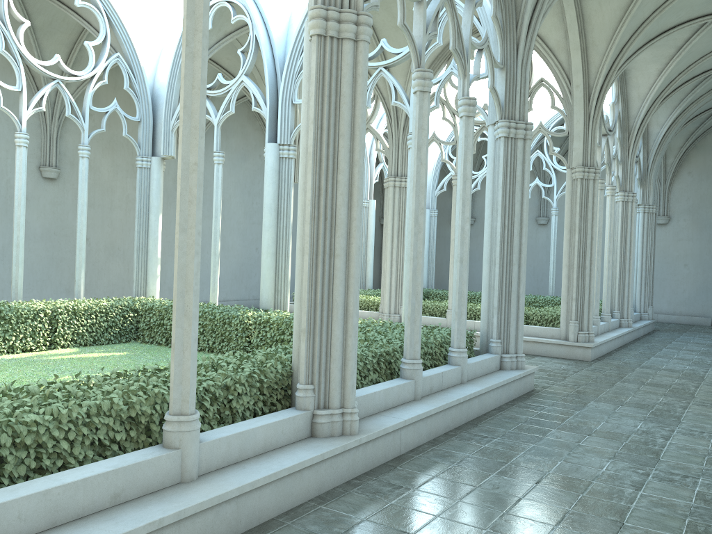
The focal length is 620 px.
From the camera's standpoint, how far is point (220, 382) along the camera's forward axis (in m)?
5.22

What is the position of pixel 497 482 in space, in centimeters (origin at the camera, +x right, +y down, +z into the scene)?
(124, 188, 540)

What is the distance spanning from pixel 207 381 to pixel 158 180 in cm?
992

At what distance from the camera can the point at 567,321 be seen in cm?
1332

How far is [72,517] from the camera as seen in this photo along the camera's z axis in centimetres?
348

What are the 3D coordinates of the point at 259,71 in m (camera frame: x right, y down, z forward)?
(-2.63, -5.32, 16.83)

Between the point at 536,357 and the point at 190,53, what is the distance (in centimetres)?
1079

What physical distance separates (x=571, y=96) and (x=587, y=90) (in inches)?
14.0

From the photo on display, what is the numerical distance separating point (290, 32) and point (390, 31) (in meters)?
2.87

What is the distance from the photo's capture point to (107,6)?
12940 mm

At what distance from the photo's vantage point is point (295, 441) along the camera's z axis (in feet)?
16.9

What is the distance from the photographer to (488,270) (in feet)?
31.1

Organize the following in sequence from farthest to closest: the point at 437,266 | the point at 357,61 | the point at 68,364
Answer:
1. the point at 437,266
2. the point at 68,364
3. the point at 357,61

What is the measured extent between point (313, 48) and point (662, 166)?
71.6 feet

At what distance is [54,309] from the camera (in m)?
11.4

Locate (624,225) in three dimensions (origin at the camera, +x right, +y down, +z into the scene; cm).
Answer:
(734, -113, 1689)

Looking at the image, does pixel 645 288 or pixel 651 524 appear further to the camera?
pixel 645 288

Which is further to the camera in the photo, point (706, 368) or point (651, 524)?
point (706, 368)

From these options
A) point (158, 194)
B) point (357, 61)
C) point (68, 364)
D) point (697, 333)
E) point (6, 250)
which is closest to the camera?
point (357, 61)

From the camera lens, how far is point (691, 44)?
14.8 metres

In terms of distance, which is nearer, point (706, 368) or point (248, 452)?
point (248, 452)

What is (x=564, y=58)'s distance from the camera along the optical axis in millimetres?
13007

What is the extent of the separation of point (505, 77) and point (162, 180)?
8.21m
